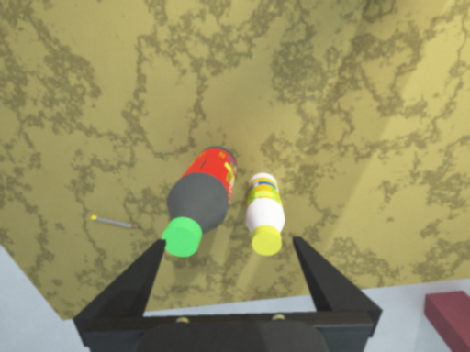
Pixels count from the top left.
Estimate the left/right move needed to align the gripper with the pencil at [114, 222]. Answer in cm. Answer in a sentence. The side offset from the fingertips to the pencil at [114, 222] works out to 21.1 cm to the left.
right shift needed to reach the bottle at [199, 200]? No.
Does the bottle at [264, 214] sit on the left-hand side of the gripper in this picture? No.
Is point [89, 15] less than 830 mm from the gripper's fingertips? Yes.
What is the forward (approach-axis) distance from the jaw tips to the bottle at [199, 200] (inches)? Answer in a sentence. The approach depth from the fingertips to the bottle at [199, 200] is about 2.6 in.
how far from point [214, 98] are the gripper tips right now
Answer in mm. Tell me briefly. Point [214, 98] is located 225 mm from the end effector's fingertips.
